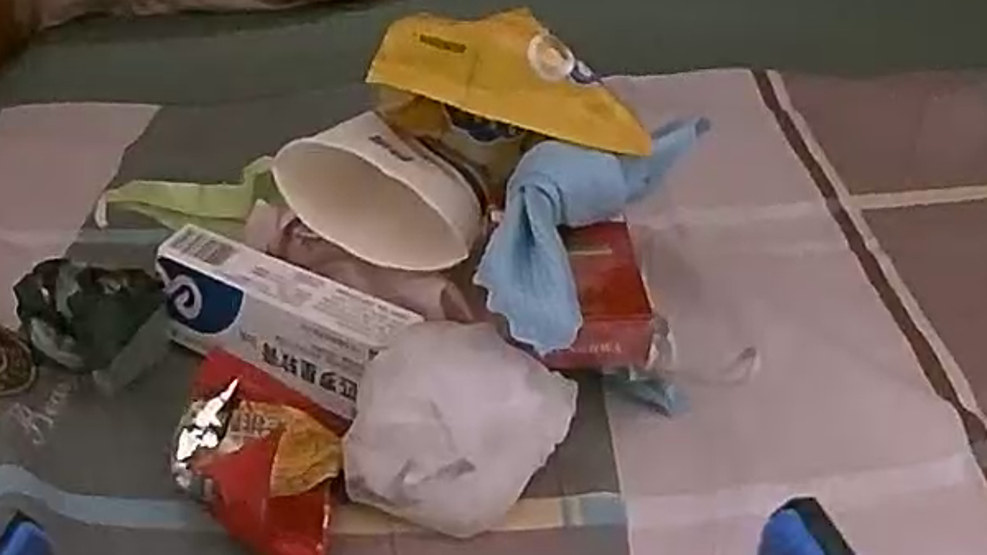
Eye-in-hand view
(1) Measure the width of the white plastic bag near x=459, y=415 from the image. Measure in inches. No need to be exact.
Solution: Roughly 3 inches.
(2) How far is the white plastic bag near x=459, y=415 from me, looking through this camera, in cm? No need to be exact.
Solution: It's roughly 33 centimeters from the lens.
